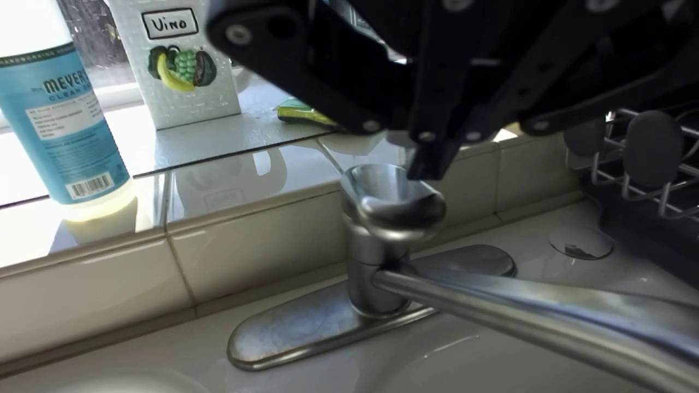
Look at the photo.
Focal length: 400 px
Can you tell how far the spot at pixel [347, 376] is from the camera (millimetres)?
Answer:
Roughly 258 mm
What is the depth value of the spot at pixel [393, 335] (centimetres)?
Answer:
Roughly 27.9 cm
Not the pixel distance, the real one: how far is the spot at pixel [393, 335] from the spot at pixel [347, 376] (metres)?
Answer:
Roughly 0.042 m
